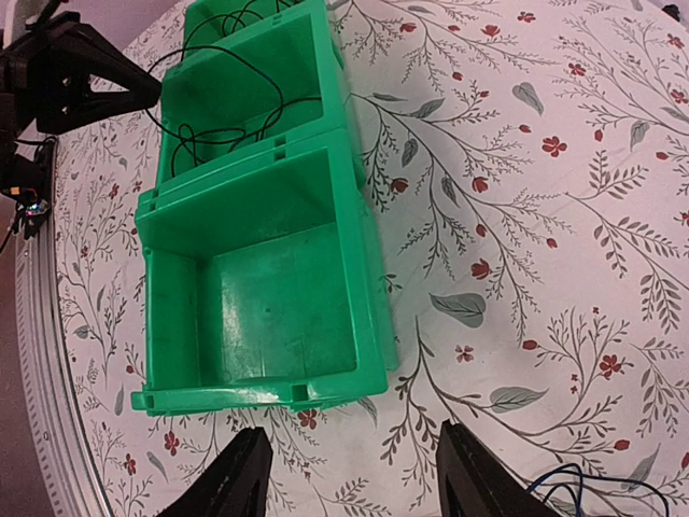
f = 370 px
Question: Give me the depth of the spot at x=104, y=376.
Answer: 28.1 centimeters

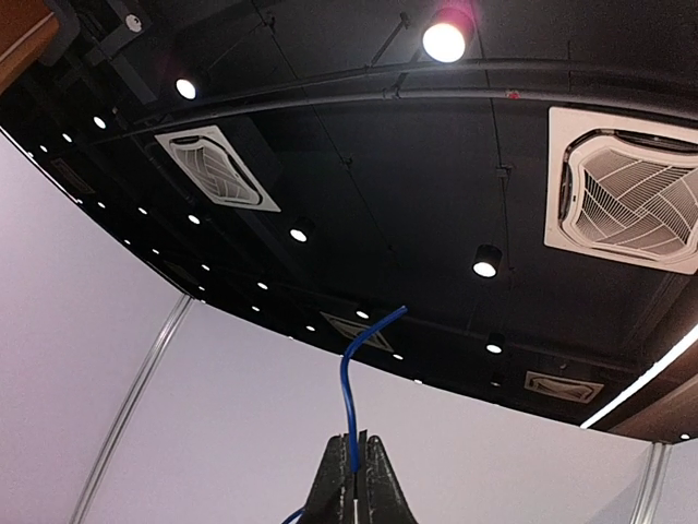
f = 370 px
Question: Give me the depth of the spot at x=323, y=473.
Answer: 7.4 centimeters

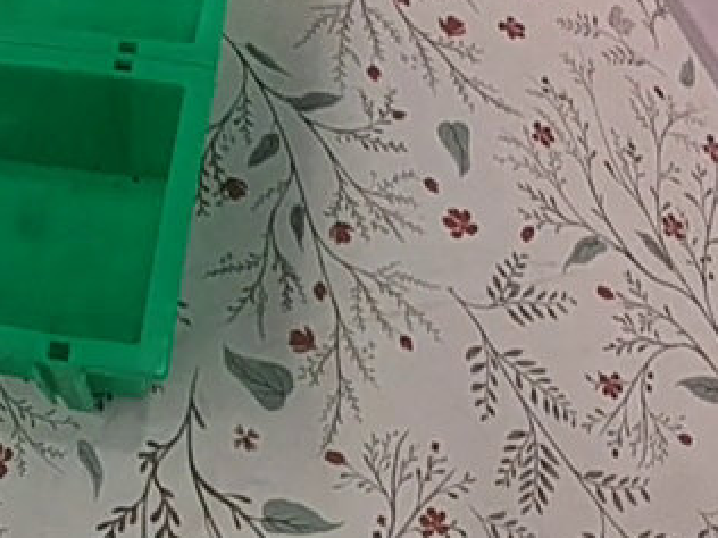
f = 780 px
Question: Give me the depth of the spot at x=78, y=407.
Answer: 28.8 centimeters

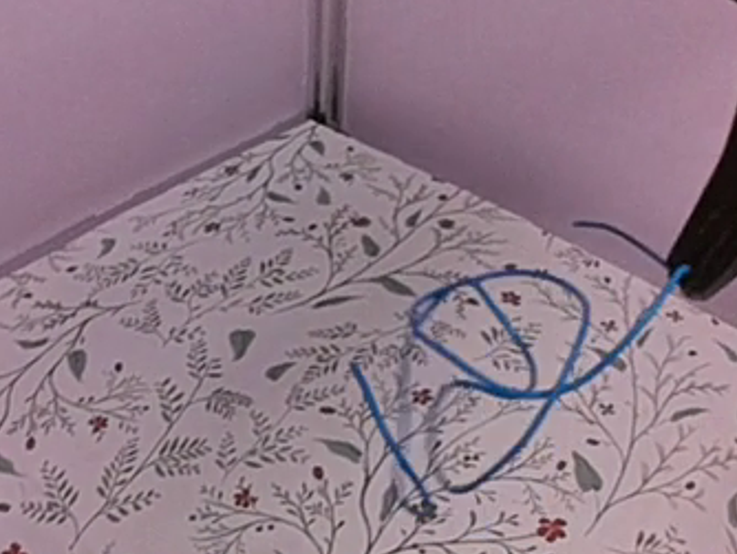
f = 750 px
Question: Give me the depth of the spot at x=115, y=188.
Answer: 67.0 centimeters

